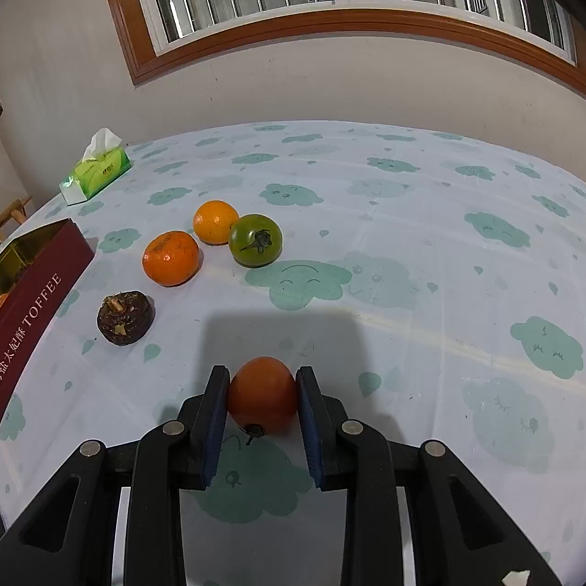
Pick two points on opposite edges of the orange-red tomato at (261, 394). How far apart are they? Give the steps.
True span ≈ 3.3 cm
Opposite edges: (256, 357), (267, 435)
Apparent span = sqrt((267 - 256)^2 + (435 - 357)^2) = 79 px
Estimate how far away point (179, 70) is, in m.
0.651
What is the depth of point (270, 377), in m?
0.108
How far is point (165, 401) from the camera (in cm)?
13.8
